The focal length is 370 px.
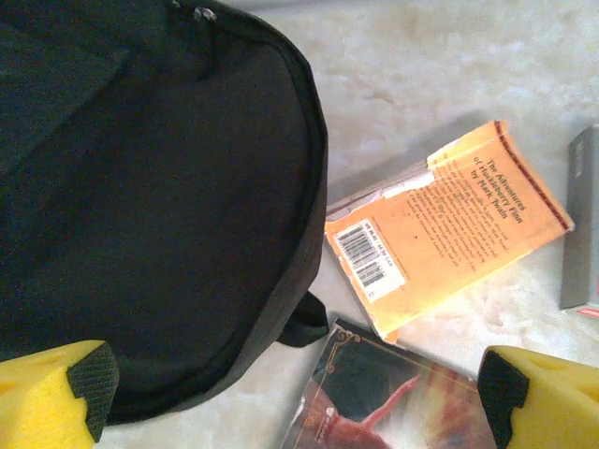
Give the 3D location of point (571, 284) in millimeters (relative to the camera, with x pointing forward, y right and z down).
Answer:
(274, 209, 43)

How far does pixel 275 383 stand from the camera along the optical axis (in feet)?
0.914

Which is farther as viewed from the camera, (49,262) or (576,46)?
(576,46)

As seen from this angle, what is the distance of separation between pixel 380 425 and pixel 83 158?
275 millimetres

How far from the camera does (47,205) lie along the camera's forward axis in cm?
23.4

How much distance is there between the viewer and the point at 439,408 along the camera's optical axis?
25.7cm

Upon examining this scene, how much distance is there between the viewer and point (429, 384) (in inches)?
10.34

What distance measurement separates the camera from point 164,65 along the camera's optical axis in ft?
0.908

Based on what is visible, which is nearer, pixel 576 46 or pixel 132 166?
pixel 132 166

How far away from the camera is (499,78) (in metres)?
0.347

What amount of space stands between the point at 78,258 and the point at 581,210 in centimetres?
35.9

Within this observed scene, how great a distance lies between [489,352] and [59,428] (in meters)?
0.098

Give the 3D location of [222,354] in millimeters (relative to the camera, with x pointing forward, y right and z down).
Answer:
(188, -36, 65)

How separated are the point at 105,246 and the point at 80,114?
0.331 feet

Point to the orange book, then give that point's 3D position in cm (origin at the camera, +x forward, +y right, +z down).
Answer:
[445, 238], at (28.2, 11.6, 0.9)

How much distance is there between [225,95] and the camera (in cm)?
24.0

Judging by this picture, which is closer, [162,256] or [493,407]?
[493,407]

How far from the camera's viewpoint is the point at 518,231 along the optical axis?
0.281 metres
